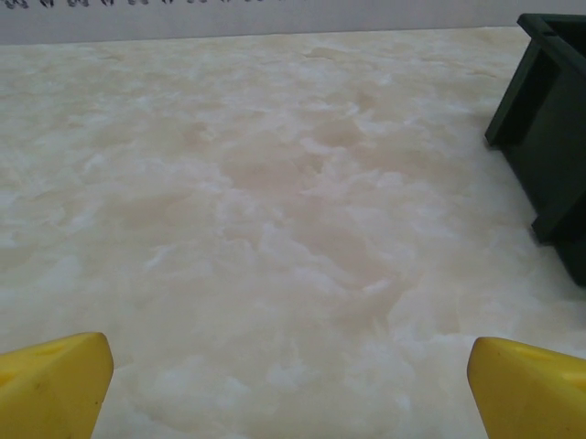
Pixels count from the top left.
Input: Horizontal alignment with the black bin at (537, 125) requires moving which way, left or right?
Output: right
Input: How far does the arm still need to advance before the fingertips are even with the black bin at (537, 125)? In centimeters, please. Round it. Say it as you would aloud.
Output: fifteen centimetres
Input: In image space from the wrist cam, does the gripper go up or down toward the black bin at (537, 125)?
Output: up
